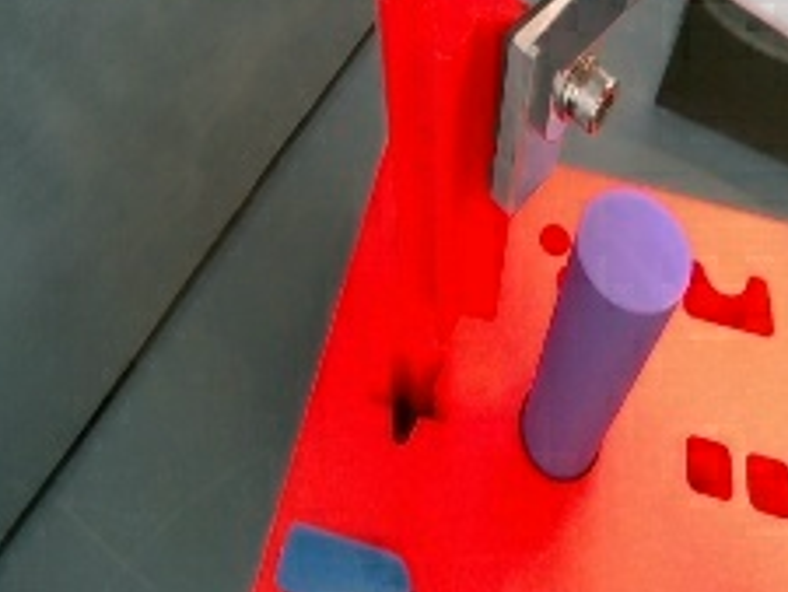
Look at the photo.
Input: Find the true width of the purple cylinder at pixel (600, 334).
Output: about 30 mm
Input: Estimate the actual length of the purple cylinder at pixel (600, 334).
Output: about 99 mm
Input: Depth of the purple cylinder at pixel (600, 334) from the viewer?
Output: about 156 mm
